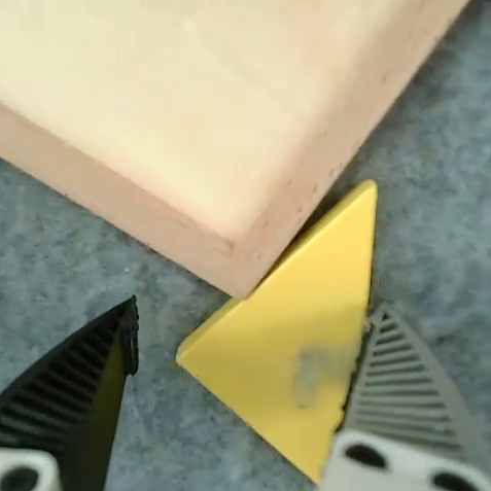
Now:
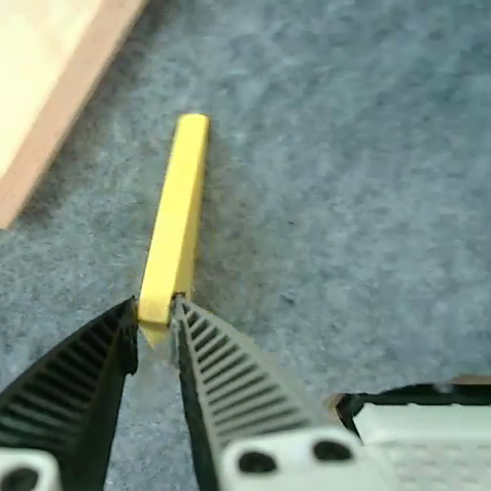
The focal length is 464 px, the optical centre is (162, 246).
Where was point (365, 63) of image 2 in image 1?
out of view
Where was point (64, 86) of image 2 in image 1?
[348, 104]
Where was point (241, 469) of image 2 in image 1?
on the gripper
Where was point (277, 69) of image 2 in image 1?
out of view
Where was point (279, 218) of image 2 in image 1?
out of view
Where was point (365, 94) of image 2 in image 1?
out of view
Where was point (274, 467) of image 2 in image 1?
on the gripper
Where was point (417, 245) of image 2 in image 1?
out of view
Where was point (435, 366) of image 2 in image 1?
out of view
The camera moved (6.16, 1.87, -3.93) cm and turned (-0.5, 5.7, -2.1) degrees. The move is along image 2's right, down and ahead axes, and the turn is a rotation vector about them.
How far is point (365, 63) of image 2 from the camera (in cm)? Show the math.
Match in image 1: out of view, so can't triangulate
Estimated depth ≈ 13.4 cm
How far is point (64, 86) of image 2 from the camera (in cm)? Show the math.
Match in image 1: (348, 104)
Lens distortion: small
Without the rotation = (348, 104) rotated by (0.5, -5.7, 2.1) degrees = (302, 110)
Parallax in x = 302 − 64 = 238 px
Pixels from centre = 302 − 162 = 140 px
Depth = (focal length × move right − pixels from centre × move ahead) ÷ parallax = (464 × 6.16 − 140 × (-3.93)) ÷ 238 = (2858.24 − (-550.2)) ÷ 238 = 3408.44 ÷ 238 = 14.3 cm
